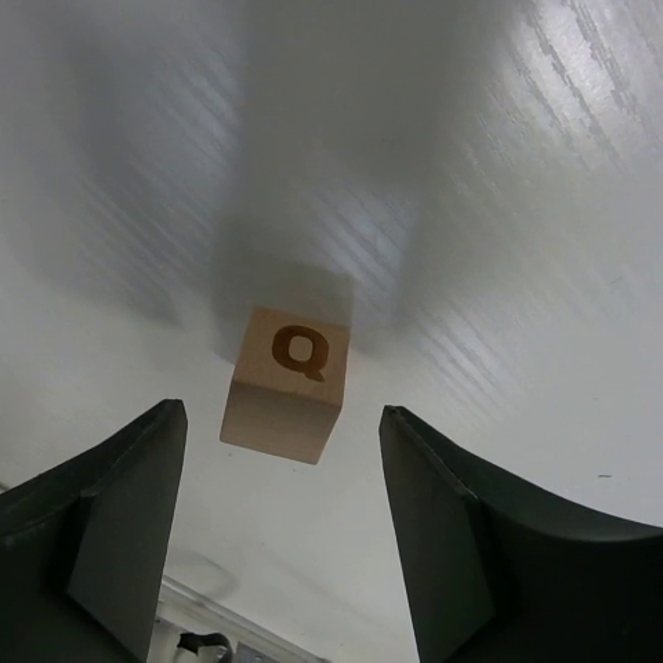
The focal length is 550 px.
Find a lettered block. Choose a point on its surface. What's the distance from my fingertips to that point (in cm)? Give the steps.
Where the fingertips would meet: at (277, 417), depth ≈ 14.9 cm
Lettered block: at (287, 380), depth ≈ 14.4 cm
Ahead = object depth - fingertip depth = 14.4 - 14.9 = -0.5 cm
Right of the fingertips ≈ 0.3 cm
Down from the fingertips ≈ -1.0 cm
Straight-line distance = sqrt(ahead^2 + right^2 + down^2) = sqrt((-0.5)^2 + 0.3^2 + (-1.0)^2) = 1.2 cm
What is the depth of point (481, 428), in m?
0.181
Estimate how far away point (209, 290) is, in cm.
15.8
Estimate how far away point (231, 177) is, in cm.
13.2
